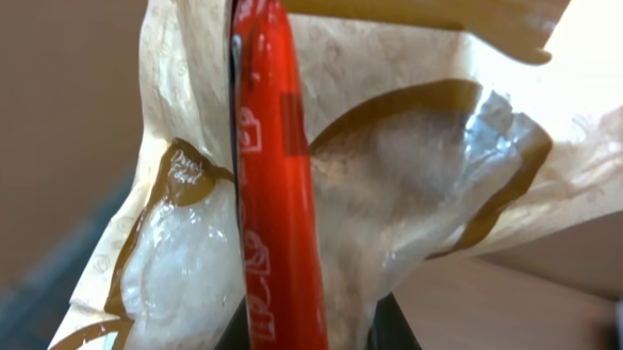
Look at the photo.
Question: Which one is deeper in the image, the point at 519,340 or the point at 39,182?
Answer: the point at 39,182

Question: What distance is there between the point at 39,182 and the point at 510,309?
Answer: 0.954m

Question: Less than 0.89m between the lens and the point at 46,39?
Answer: yes

